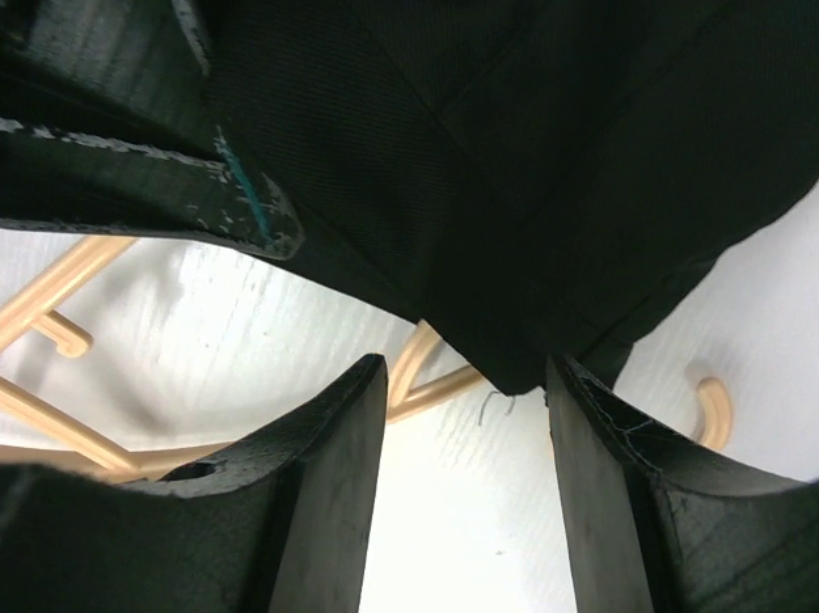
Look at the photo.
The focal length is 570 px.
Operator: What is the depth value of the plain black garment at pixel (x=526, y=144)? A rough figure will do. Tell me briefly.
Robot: Looks like 17 cm.
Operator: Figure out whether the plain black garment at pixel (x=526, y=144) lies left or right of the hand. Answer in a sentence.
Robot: For the plain black garment at pixel (x=526, y=144), it's right.
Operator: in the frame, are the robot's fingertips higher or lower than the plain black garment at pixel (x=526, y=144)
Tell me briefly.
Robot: The robot's fingertips are lower in the frame.
